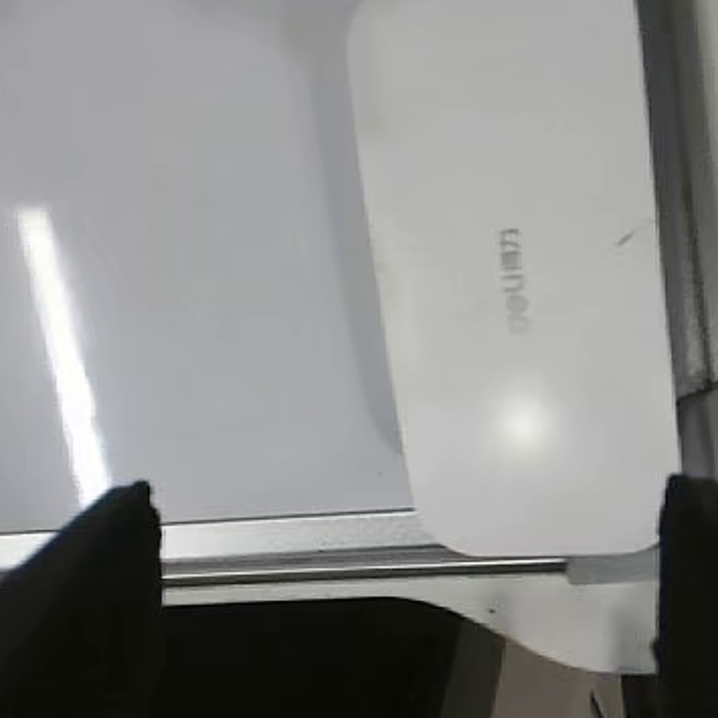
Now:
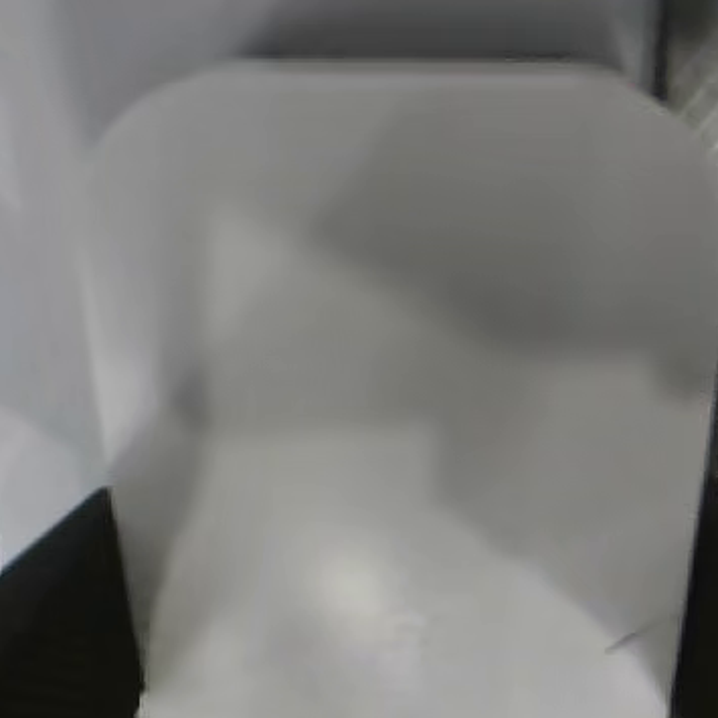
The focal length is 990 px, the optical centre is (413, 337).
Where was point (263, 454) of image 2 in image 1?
[431, 147]
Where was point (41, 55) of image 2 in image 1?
[321, 25]
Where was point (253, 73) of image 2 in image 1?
out of view
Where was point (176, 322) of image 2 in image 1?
[389, 87]
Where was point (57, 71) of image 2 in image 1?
[328, 32]
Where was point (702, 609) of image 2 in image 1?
on the gripper
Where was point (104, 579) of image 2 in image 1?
on the gripper
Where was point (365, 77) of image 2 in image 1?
out of view
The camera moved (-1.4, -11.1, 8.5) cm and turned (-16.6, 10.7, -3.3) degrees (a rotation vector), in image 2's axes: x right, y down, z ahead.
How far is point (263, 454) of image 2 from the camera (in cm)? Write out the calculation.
Same point in image 1: (431, 147)
Lens distortion: small
Corrected for the turn = (431, 147) rotated by (16.6, -10.7, 3.3) degrees = (256, -188)
Parallax in y = -188 - 454 = -642 px
Pixels from centre = -188 - 337 = -525 px
Depth = (focal length · move down - pixels from centre · move ahead) / parallax = (990 · (-11.1) - (-525) · 8.5) / (-642) = (-10989 - (-4462.5)) / (-642) = -6526.5 / (-642) = 10.2 cm
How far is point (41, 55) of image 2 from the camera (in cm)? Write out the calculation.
Same point in image 1: (321, 25)
Lens distortion: small
Corrected for the turn = (321, 25) rotated by (16.6, -10.7, 3.3) degrees = (129, -366)
Parallax in y = -366 - 55 = -421 px
Pixels from centre = -366 - 337 = -703 px
Depth = (focal length · move down - pixels from centre · move ahead) / parallax = (990 · (-11.1) - (-703) · 8.5) / (-421) = (-10989 - (-5975.5)) / (-421) = -5013.5 / (-421) = 11.9 cm
